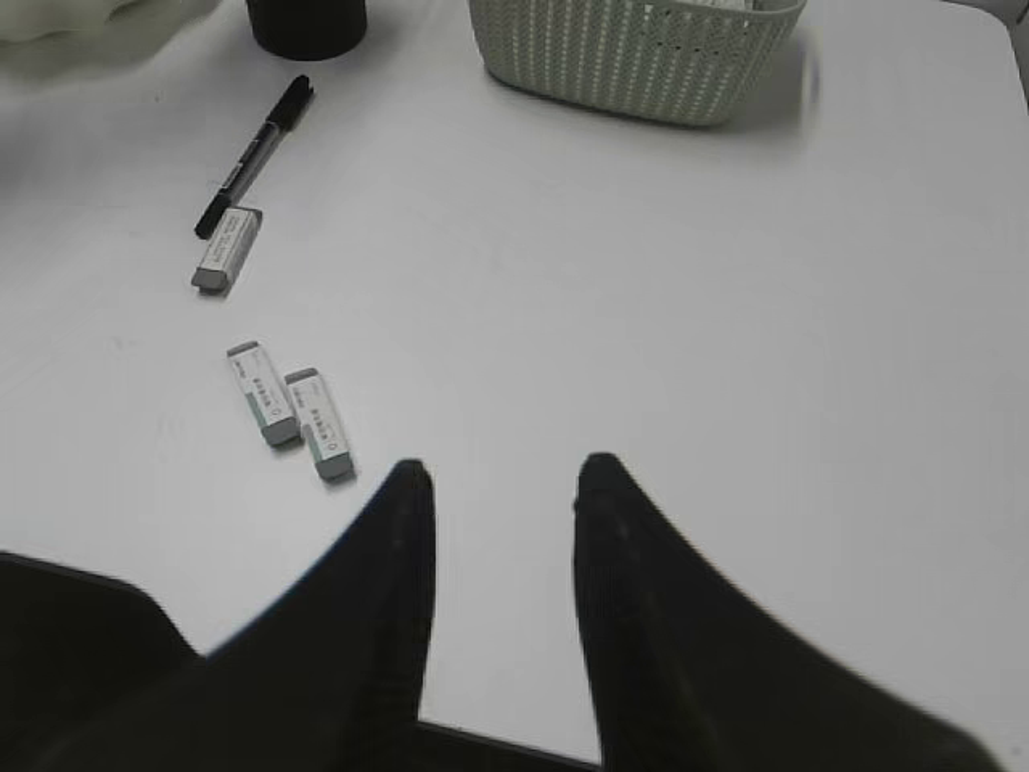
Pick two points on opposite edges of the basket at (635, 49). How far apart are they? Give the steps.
True size ≈ 17.4 cm
Edges: (484, 64), (769, 64)
Size in pixels = 769 − 484 = 285 px
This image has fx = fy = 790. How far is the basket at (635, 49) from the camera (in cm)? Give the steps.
Distance from the camera = focal length × true size / size in pixels = 790 × 17.4 / 285 = 48.2 cm
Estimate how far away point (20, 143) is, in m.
0.461
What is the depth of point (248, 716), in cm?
6.1
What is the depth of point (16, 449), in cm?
35.7
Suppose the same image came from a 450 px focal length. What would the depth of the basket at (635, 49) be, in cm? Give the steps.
Distance from the camera = focal length × true size / size in pixels = 450 × 17.4 / 285 = 27.5 cm
